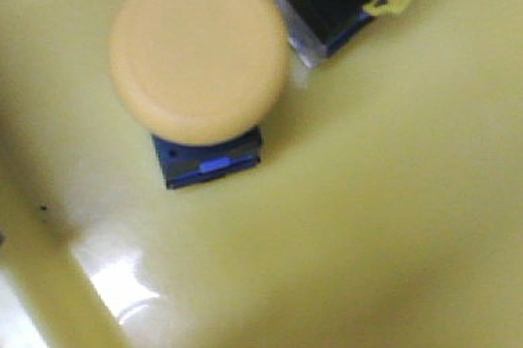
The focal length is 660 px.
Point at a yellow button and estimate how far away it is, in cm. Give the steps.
Pixel: (200, 38)
Opposite edges: (110, 53), (288, 53)
Size in the image = 288 - 110 = 178 px
Physical size ≈ 3.8 cm
Depth = focal length · physical size / size in the image = 660 · 3.8 / 178 = 14.1 cm
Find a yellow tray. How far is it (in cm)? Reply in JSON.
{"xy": [448, 236], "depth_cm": 21.9}
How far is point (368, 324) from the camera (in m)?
0.217
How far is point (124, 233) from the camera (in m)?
0.212
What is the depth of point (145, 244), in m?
0.213
